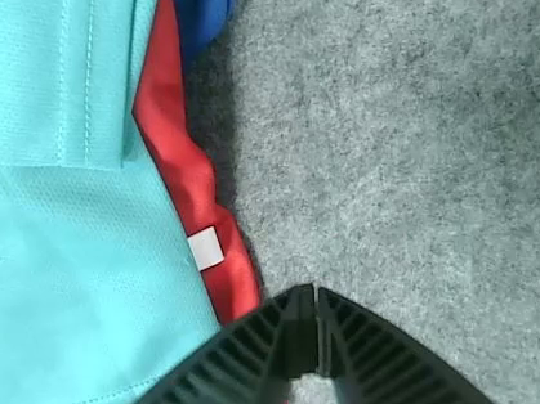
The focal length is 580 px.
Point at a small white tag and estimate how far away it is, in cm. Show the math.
Position in the image: (205, 247)
Opposite edges: (200, 232), (211, 266)
Size in pixels = √((211 - 200)² + (266 - 232)²) = 36 px
Real size ≈ 1.3 cm
Depth = focal length × real size / size in pixels = 580 × 1.3 / 36 = 20.9 cm
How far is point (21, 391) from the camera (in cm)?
20.8
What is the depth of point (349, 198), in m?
0.211
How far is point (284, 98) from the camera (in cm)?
21.5
